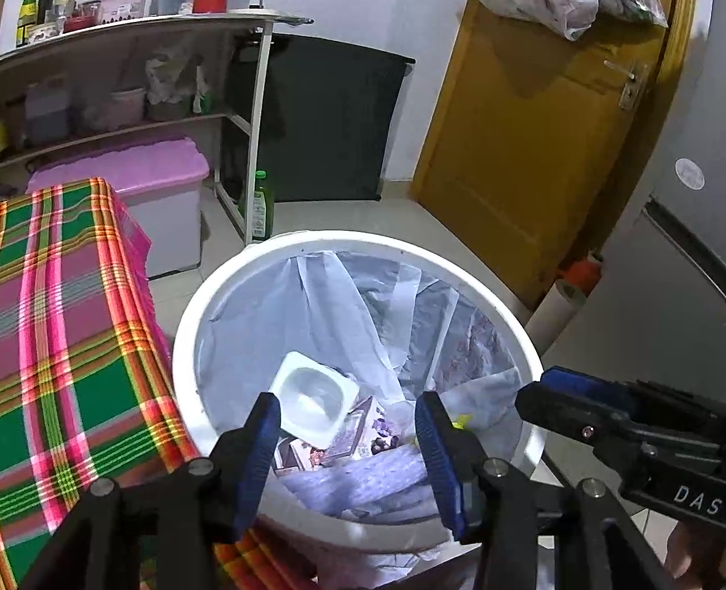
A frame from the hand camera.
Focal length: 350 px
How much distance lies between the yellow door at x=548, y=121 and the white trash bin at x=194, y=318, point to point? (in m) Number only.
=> 1.233
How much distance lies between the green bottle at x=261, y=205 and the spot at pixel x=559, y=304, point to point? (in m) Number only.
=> 0.933
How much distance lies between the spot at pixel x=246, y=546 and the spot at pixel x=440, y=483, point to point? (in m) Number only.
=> 0.096
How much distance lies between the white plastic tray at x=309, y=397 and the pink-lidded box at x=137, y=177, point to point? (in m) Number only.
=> 0.757
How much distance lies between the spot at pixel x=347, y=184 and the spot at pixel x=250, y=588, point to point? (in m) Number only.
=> 1.452
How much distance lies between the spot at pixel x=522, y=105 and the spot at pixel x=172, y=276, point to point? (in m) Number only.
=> 1.309
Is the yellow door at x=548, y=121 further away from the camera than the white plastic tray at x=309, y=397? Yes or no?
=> yes
